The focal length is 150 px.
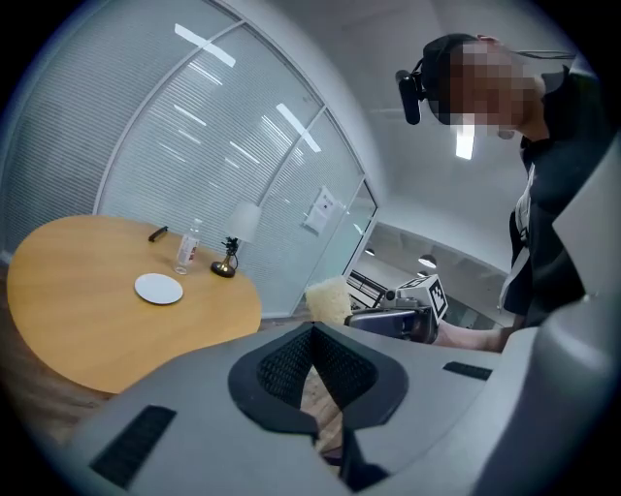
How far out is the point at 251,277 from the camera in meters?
1.337

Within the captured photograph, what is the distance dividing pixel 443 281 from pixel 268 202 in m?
4.556

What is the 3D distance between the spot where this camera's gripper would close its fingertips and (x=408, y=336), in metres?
0.165

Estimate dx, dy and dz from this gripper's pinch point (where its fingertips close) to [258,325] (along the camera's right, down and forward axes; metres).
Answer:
(-0.191, 0.213, 0.361)

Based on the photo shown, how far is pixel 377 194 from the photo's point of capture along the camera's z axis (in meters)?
2.329

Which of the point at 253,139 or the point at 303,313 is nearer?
the point at 253,139

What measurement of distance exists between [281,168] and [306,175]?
0.283 metres

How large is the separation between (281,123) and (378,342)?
1.430m

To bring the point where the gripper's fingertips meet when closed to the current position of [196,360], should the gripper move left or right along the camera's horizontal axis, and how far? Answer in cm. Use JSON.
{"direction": "left", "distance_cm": 6.2}

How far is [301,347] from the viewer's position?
87mm

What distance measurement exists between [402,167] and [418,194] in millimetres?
640

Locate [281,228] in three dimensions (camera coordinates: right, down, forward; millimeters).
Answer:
(-271, -214, 1373)

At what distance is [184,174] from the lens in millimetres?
698

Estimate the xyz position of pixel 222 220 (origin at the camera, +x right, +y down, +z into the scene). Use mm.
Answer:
(-654, -225, 985)

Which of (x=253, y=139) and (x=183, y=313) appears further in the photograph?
(x=253, y=139)

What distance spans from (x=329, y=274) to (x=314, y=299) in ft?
7.143

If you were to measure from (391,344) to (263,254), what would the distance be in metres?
1.359

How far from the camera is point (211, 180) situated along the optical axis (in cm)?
82.5

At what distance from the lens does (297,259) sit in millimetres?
1677

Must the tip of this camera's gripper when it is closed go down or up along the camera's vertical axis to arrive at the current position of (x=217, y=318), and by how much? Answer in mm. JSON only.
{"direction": "down", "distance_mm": 161}

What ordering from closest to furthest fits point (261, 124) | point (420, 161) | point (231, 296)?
point (231, 296) → point (261, 124) → point (420, 161)

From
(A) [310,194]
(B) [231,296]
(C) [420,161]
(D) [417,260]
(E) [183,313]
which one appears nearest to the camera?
(E) [183,313]

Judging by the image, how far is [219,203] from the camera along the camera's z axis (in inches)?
36.47

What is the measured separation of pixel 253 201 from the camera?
1.093m

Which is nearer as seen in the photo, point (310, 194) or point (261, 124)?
point (261, 124)

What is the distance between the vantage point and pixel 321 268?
2.090m

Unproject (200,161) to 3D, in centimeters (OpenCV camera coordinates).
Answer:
(-71.2, -58.1, 72.7)
